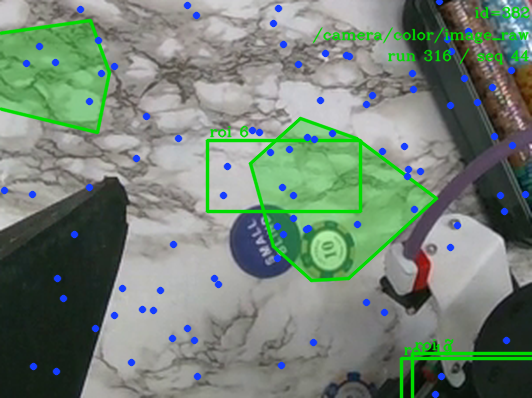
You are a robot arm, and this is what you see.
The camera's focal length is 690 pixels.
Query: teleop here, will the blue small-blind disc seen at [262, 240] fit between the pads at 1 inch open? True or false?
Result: False.
